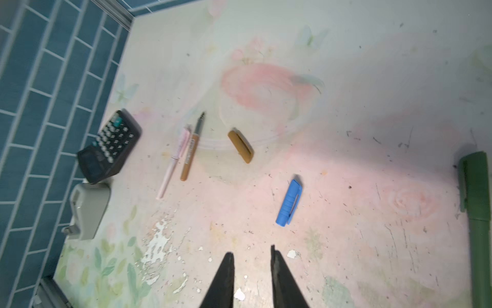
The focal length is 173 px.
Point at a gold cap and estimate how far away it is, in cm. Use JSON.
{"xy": [240, 146], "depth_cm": 26.8}
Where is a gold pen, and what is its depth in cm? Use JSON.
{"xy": [191, 152], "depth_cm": 31.4}
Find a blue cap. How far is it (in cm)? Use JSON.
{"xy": [290, 203], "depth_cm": 22.3}
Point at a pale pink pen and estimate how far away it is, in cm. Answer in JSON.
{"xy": [174, 162], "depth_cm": 33.0}
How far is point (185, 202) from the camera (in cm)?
30.8
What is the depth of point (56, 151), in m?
0.454
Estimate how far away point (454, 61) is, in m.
0.187
